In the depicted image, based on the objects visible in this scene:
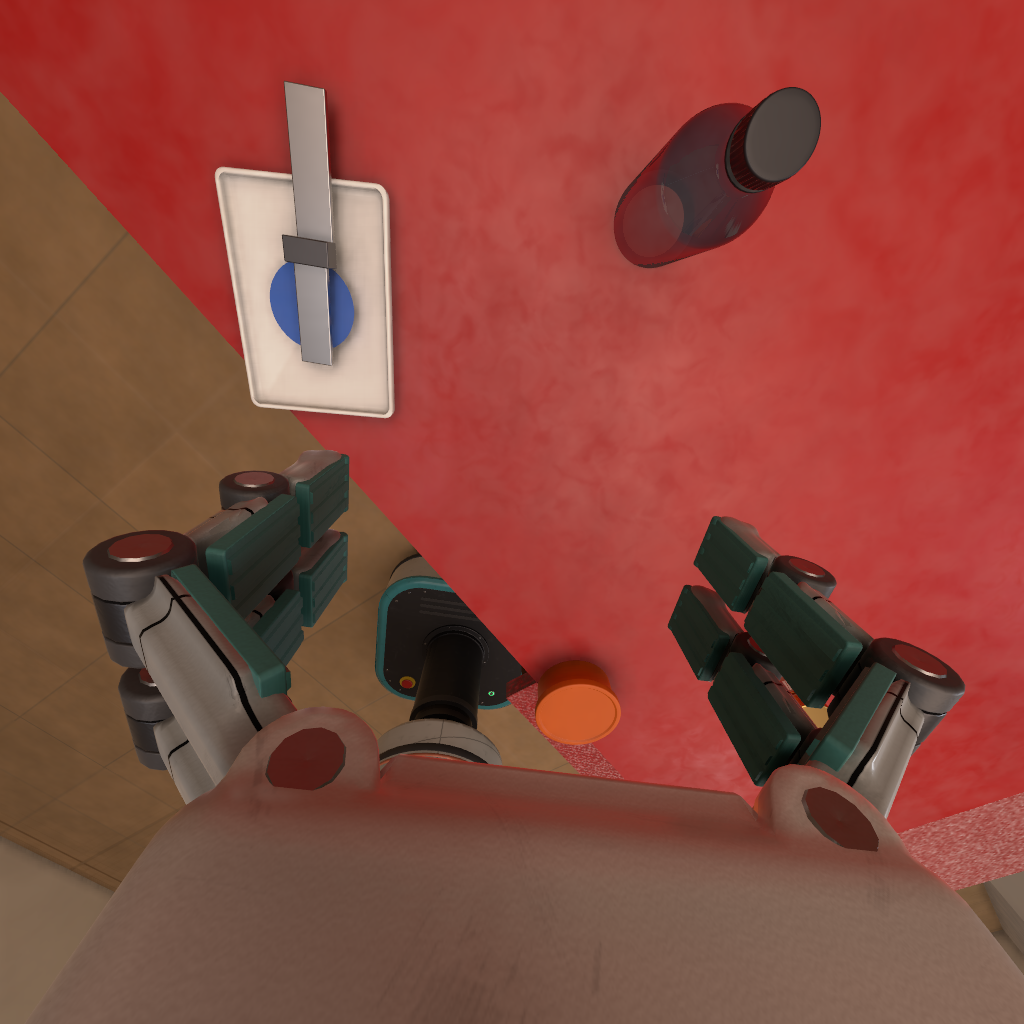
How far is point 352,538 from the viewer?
51.81 inches

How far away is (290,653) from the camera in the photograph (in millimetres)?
114

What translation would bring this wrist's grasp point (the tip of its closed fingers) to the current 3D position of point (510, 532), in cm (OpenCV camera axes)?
(-0.6, 1.0, 31.4)

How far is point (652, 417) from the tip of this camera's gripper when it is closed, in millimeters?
311

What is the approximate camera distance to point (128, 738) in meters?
1.694

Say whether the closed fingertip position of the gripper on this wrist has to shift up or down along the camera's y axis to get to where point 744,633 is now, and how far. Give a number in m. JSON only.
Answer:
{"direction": "down", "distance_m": 0.025}

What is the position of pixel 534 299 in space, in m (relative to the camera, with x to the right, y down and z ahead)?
(0.019, -0.184, 0.368)

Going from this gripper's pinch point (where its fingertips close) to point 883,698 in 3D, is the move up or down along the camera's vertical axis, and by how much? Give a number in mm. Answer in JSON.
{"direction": "down", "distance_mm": 20}

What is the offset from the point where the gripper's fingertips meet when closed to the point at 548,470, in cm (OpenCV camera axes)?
(3.3, -5.5, 28.5)

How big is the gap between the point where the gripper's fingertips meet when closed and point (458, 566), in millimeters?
342

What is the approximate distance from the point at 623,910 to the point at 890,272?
506mm

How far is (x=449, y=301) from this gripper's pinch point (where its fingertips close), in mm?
300

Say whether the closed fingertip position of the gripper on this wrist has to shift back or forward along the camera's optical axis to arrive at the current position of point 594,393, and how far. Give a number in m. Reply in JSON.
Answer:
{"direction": "forward", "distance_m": 0.252}

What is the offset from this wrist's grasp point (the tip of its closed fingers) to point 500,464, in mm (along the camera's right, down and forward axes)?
(-16, -61, 282)

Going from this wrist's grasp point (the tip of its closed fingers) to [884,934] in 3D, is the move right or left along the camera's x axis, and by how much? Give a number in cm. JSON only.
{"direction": "right", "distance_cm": 3.0}

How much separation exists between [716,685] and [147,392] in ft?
4.877

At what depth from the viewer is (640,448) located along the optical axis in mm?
423

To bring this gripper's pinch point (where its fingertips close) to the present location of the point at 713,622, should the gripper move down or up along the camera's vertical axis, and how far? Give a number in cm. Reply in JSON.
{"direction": "down", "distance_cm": 2.3}

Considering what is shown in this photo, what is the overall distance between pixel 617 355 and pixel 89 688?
2201 millimetres

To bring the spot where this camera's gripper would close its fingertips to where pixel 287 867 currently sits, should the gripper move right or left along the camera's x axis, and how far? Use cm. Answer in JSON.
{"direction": "left", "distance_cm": 2.3}
